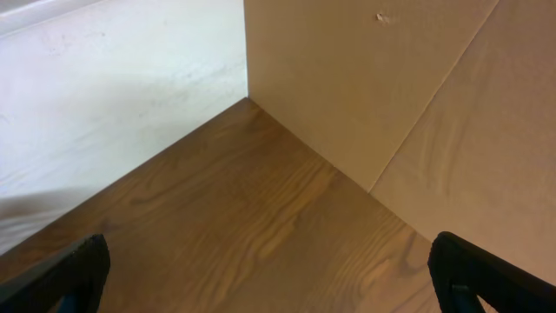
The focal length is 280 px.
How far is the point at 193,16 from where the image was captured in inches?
20.04

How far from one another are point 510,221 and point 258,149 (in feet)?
1.62

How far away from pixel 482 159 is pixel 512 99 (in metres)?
0.10

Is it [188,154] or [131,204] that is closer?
[131,204]

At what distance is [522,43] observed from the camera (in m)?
0.29

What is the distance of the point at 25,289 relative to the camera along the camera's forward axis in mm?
62

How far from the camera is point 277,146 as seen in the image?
702 mm

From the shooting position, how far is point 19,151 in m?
0.44

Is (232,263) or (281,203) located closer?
(232,263)

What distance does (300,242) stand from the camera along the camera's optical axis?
570 mm

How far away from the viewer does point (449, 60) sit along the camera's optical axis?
0.35m

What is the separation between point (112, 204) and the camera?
0.60m

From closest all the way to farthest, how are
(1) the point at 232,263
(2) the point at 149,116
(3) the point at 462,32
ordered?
(3) the point at 462,32
(1) the point at 232,263
(2) the point at 149,116

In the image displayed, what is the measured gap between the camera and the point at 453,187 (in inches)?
17.82

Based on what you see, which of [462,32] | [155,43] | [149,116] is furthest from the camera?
[149,116]

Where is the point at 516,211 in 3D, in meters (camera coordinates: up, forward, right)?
(-0.080, 0.397, 0.343)

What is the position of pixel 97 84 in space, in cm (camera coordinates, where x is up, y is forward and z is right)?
(11.7, 46.5, -29.6)

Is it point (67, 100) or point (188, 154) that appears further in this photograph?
point (188, 154)

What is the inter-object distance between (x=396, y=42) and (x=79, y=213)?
674mm

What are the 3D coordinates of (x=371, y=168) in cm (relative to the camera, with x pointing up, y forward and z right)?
(-2.6, 57.6, 19.6)

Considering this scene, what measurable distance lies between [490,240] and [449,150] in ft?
0.59

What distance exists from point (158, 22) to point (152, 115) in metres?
0.20

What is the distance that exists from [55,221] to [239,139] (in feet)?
1.40
